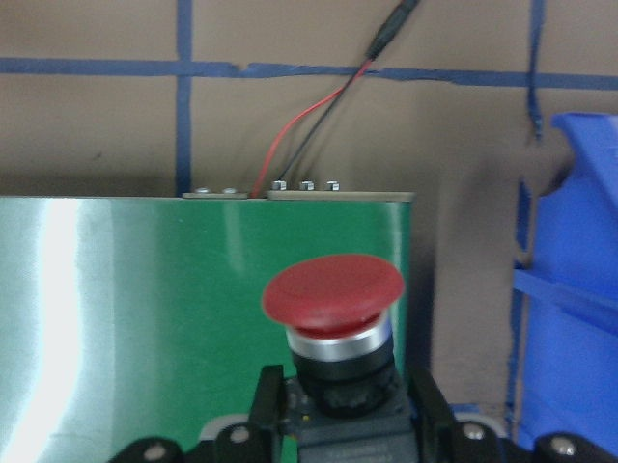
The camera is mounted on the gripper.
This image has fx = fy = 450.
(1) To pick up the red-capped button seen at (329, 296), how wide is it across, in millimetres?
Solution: Approx. 42 millimetres
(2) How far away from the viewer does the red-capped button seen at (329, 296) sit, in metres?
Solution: Approx. 0.130 metres
